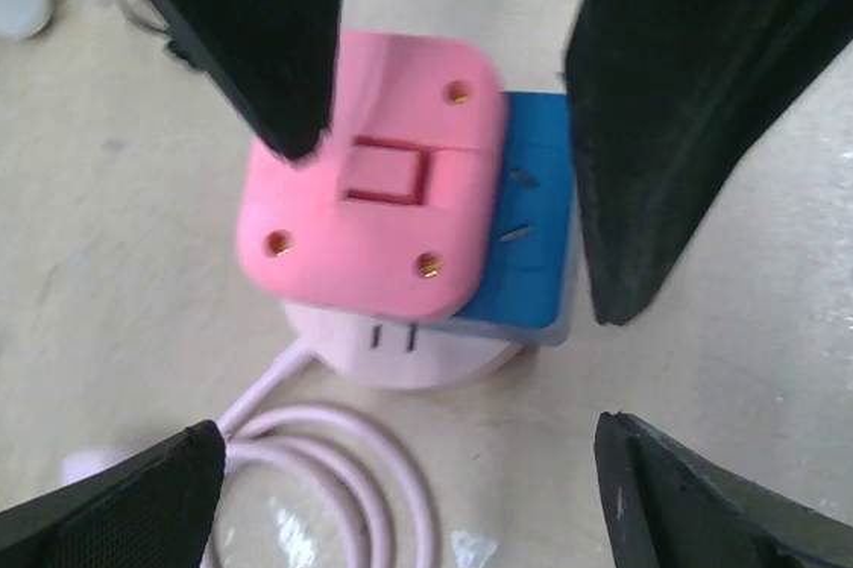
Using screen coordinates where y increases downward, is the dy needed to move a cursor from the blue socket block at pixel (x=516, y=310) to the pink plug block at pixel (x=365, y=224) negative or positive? negative
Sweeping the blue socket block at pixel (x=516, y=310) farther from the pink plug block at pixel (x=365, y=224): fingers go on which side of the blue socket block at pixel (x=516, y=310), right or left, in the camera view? left
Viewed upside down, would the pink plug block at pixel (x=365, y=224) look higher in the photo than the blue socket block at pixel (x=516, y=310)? no
